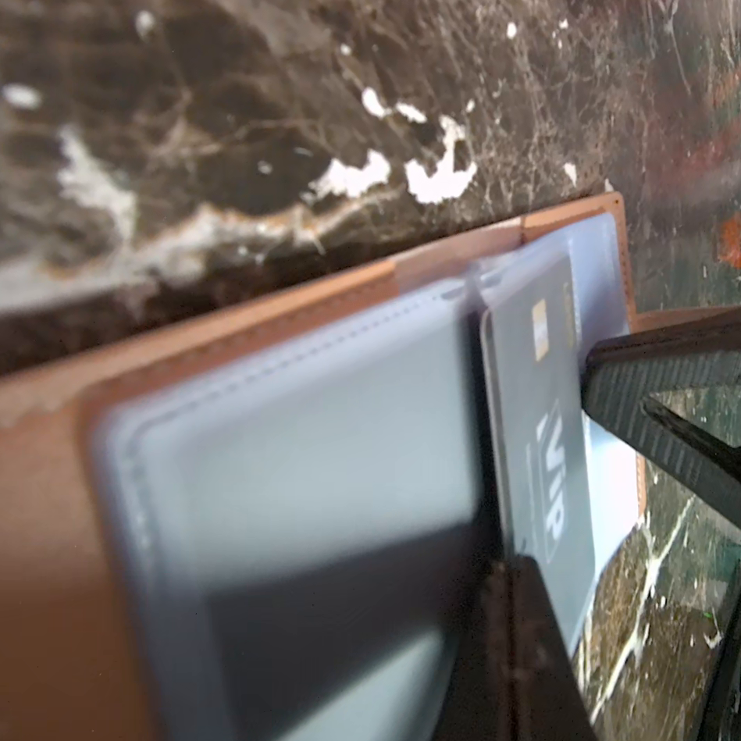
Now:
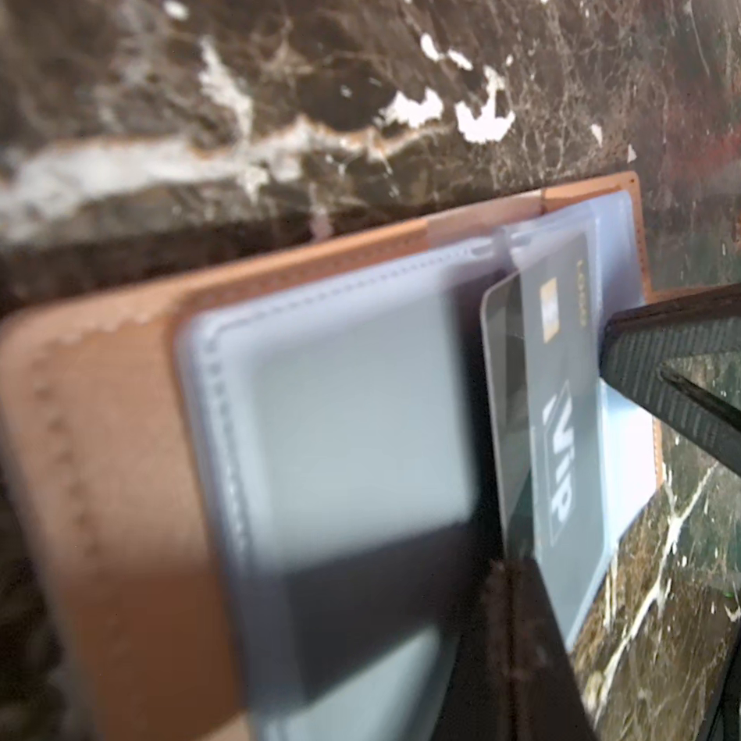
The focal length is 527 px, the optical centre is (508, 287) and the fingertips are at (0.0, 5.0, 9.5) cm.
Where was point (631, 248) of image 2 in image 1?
[614, 273]
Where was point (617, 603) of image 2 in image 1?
[591, 667]
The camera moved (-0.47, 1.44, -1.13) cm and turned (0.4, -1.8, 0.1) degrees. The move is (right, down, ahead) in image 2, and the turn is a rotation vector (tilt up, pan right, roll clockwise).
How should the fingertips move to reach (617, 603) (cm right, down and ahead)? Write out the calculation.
Same point in image 1: (591, 667)
Lens distortion: small
With the camera's turn undone = (591, 667) rotated by (-0.4, 1.8, -0.1) degrees = (609, 675)
Parallax in y = 675 - 603 = 72 px
Pixels from centre = 675 - 287 = 388 px
Depth = (focal length * move down - pixels from centre * move ahead) / parallax = (527 * 1.44 - 388 * (-1.13)) / 72 = (758.88 - (-438.44)) / 72 = 1197.32 / 72 = 16.6 cm
Right of the camera: about 3.5 cm
Down from the camera: about 9.3 cm
From the fingertips = (right, down, depth) - fingertips = (3.5, 9.3, 16.6) - (0.0, 5.0, 9.5) = (3.5, 4.3, 7.1) cm
Between the fingers? no
